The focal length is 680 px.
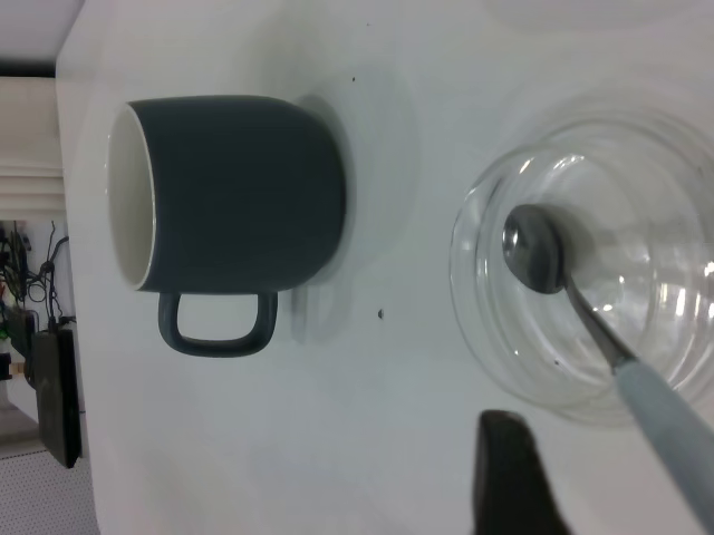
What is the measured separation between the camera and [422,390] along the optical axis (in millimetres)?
270

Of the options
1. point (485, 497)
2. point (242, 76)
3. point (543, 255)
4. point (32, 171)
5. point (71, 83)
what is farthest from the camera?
point (32, 171)

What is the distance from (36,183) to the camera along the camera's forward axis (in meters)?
0.84

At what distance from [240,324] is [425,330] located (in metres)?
0.19

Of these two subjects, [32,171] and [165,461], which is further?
[32,171]

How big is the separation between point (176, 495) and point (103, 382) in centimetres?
24.1

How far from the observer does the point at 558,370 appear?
0.21 metres

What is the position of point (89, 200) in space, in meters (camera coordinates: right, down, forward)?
(-0.282, -0.080, 0.737)

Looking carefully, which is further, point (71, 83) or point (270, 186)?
point (71, 83)

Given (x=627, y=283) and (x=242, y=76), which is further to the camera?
(x=242, y=76)

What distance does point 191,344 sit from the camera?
0.32 meters

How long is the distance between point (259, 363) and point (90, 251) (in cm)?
42.7

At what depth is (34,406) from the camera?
1717mm

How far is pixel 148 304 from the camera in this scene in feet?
1.91

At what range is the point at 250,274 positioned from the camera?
0.29 meters

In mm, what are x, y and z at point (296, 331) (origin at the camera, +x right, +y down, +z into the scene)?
(-29, 31, 357)

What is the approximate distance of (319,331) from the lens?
0.34 meters

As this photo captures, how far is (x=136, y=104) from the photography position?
281 mm

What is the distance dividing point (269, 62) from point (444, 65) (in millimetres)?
142

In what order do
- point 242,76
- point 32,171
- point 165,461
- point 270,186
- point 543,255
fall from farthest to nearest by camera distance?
point 32,171, point 165,461, point 242,76, point 270,186, point 543,255

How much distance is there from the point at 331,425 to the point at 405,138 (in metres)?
0.15

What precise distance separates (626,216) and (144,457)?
548 millimetres

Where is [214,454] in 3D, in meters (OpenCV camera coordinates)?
(-0.095, 0.126, 0.474)
